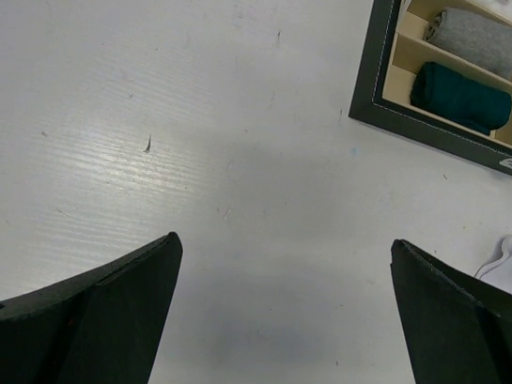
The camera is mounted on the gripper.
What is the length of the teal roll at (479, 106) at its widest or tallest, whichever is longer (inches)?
3.7 in.
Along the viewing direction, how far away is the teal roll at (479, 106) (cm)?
32.8 cm.
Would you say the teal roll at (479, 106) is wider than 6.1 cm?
No.
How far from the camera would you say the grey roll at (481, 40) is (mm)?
323 mm.
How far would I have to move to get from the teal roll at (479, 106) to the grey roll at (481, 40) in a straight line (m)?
0.058 m.
